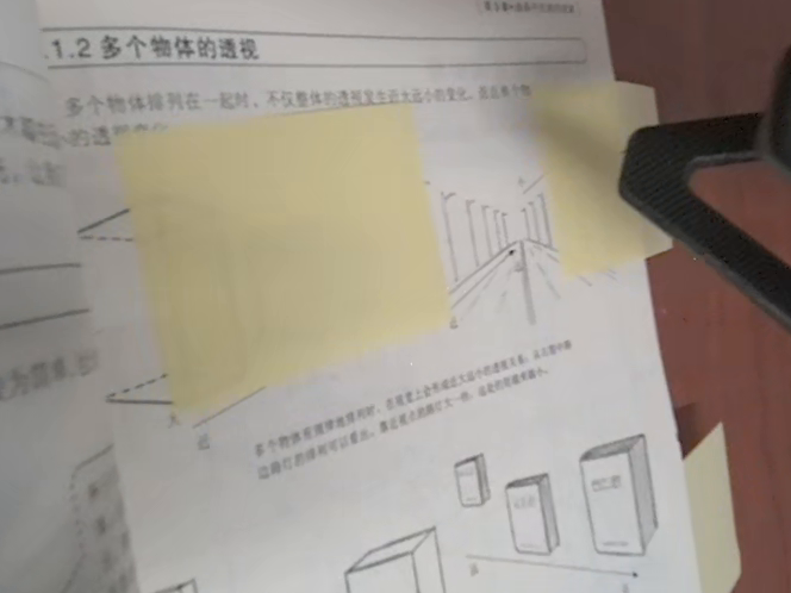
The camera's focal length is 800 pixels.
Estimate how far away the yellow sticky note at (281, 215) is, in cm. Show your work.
Real size ≈ 5.2 cm
Opposite edges: (261, 119), (315, 369)
Size in the image = √((315 − 261)² + (369 − 119)²) = 256 px
Distance = focal length × real size / size in the image = 800 × 5.2 / 256 = 16.2 cm
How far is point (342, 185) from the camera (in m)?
0.184
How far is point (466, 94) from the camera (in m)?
0.208
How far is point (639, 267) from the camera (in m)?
0.247
